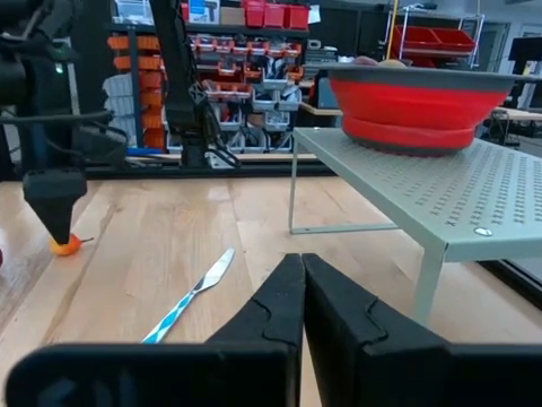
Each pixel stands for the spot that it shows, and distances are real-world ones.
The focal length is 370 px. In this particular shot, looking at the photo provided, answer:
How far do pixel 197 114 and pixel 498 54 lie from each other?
19.773 feet

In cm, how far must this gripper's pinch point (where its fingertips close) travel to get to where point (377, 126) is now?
28.7

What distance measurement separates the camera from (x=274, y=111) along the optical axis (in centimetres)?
241.5

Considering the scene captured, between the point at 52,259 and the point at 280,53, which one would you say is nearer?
the point at 52,259

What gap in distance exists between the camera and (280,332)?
0.196ft

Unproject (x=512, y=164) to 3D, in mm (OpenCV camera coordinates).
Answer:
(236, -38, 357)

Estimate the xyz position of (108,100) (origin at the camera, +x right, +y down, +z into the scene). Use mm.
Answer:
(-1249, -795, 2758)

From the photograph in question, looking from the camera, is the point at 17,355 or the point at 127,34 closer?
the point at 17,355

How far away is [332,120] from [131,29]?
1.572 meters

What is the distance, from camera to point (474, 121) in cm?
35.5

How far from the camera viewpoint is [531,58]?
4.918m

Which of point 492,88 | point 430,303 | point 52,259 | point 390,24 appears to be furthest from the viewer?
point 390,24

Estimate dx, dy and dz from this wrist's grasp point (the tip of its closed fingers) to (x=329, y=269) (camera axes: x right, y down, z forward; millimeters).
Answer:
(6, -2, -18)

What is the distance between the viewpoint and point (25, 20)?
1.154ft

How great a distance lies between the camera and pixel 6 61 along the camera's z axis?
344mm

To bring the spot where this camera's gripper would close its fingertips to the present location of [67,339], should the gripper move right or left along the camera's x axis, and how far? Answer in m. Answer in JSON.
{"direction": "left", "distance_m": 0.190}

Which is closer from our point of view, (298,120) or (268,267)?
(268,267)

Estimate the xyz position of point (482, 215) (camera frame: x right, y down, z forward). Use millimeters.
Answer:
(134, 8, 231)

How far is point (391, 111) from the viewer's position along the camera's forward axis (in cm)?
34.3

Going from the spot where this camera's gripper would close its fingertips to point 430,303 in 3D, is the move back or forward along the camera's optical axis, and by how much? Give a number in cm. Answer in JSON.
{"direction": "forward", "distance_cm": 10.4}

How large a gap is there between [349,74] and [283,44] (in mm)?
2200

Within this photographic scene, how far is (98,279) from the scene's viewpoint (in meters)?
0.401

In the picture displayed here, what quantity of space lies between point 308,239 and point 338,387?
454mm

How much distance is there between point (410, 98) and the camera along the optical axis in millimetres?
327

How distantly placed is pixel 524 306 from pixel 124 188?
2.083ft

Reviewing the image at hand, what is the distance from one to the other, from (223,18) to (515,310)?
228.2 cm

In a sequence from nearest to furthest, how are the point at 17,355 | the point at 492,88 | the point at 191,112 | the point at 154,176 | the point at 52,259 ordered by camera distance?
the point at 17,355
the point at 492,88
the point at 52,259
the point at 191,112
the point at 154,176
